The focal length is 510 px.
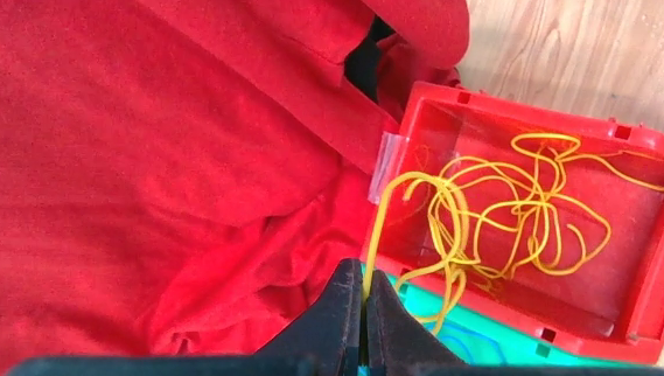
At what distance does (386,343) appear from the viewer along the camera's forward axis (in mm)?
86

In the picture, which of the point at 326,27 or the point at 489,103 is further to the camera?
the point at 489,103

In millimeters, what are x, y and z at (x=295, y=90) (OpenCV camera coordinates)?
(-17, -46, 242)

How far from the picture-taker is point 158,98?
247 mm

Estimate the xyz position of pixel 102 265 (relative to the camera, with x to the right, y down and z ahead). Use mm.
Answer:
(-164, 56, 370)

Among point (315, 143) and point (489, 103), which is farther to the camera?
point (315, 143)

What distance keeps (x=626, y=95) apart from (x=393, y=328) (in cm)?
29.8

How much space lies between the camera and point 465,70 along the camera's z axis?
375mm

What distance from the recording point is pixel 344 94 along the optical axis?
283 millimetres

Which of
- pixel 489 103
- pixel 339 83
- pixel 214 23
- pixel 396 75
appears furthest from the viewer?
pixel 396 75

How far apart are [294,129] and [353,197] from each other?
111mm

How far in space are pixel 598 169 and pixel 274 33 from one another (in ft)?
0.744

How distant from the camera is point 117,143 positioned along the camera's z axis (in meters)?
0.275

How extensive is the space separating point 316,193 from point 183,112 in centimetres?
14.4

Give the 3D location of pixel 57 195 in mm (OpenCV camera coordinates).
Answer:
(-153, 5, 293)

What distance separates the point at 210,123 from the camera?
0.277 m

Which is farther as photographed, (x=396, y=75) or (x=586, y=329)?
(x=396, y=75)

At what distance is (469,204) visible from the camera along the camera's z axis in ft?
1.190

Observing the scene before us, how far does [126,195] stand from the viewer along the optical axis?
330 mm

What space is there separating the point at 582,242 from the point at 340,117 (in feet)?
0.593

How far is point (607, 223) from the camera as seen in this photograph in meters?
0.313

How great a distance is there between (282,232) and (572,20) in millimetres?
256

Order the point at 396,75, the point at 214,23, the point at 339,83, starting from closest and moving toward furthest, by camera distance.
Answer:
1. the point at 214,23
2. the point at 339,83
3. the point at 396,75
